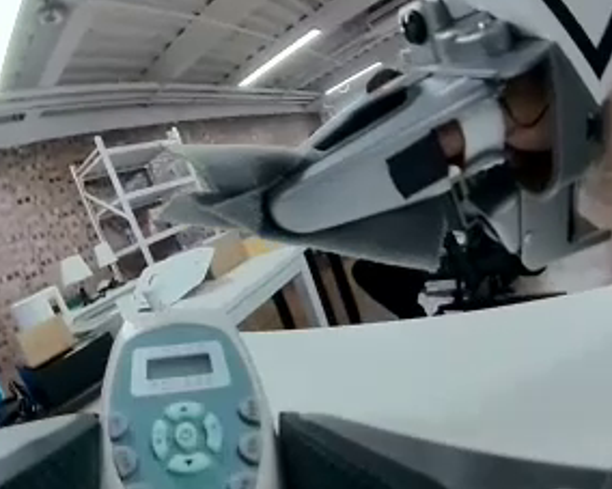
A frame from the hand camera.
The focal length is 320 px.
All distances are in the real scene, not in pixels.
dist the spot at column 287, row 231 to the spot at column 218, row 59: 455 centimeters.
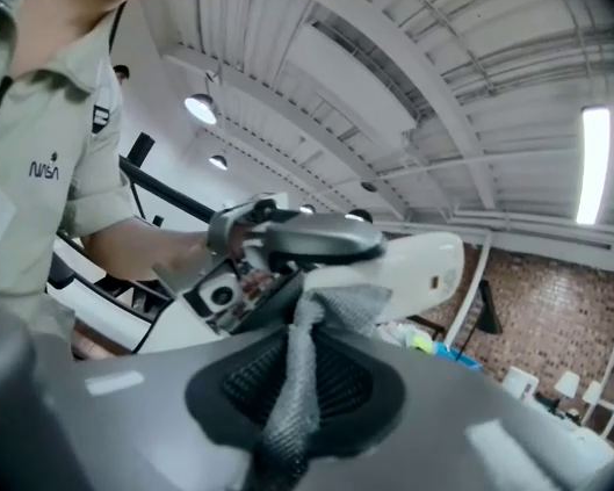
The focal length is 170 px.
dist the spot at column 428, row 229 to the spot at column 271, row 170: 487 centimeters.
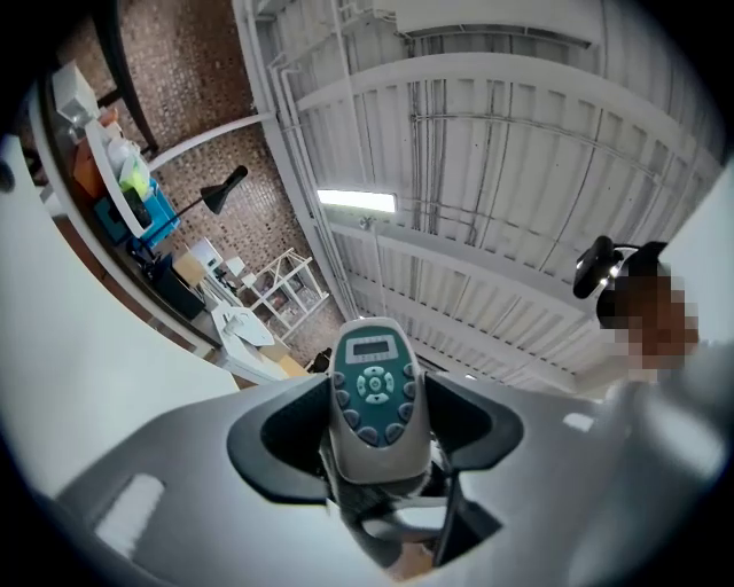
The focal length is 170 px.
dist the spot at column 371, row 240 to the spot at column 340, row 179: 111 centimeters.
